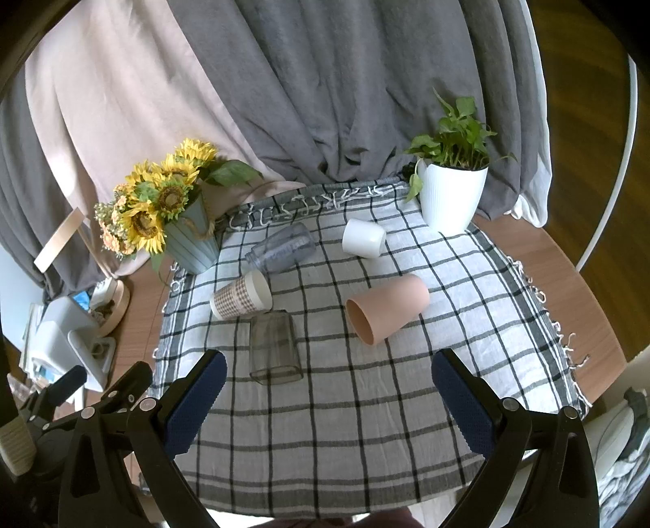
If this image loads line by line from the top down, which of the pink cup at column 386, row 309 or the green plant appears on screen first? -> the green plant
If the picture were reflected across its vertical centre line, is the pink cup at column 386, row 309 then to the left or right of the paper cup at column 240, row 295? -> left
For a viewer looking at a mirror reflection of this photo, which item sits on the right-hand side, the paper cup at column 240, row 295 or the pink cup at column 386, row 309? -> the paper cup
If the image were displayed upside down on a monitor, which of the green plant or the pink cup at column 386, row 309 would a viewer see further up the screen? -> the pink cup
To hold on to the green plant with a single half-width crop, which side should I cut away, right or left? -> left
